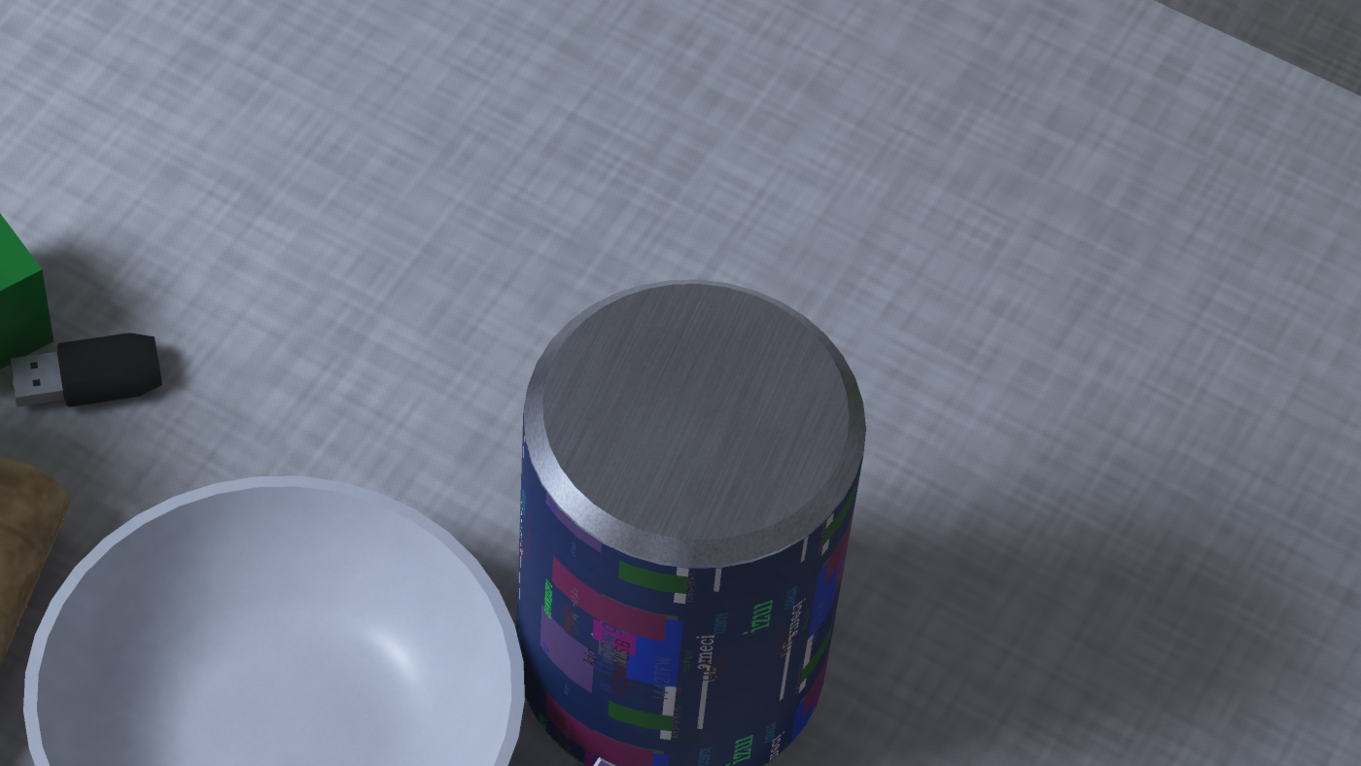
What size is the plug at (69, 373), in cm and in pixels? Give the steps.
True size ≈ 3.6 cm
Endpoints: (12, 382), (158, 361)
Apparent size = √((158 − 12)² + (382 − 361)²) = 148 px
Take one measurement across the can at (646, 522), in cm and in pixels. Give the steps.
True size ≈ 7.2 cm
Endpoints: (520, 519), (850, 529)
Apparent size = √((850 − 520)² + (529 − 519)²) = 330 px
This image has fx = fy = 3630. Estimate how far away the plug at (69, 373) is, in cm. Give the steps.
Distance from the camera = focal length × true size / apparent size = 3630 × 3.6 / 148 = 88.3 cm
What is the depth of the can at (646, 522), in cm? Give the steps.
Distance from the camera = focal length × true size / apparent size = 3630 × 7.2 / 330 = 79.2 cm
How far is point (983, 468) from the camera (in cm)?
90.7
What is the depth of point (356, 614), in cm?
86.6
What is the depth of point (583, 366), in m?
0.785
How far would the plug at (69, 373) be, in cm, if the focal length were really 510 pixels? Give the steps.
Distance from the camera = focal length × true size / apparent size = 510 × 3.6 / 148 = 12.4 cm
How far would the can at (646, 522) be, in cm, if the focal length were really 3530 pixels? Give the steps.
Distance from the camera = focal length × true size / apparent size = 3530 × 7.2 / 330 = 77.0 cm
